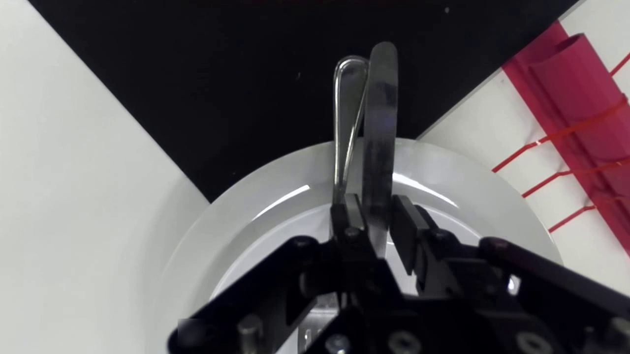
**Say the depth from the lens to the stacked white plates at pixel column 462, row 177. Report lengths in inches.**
7.5 inches

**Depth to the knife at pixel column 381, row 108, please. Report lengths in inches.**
6.3 inches

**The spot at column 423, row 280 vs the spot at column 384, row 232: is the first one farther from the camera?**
no

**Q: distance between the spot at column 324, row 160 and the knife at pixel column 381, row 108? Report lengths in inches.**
1.6 inches

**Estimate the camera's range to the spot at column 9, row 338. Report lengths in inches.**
8.1 inches

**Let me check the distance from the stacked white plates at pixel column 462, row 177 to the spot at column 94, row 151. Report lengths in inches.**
7.9 inches

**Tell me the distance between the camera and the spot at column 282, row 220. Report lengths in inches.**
7.4 inches

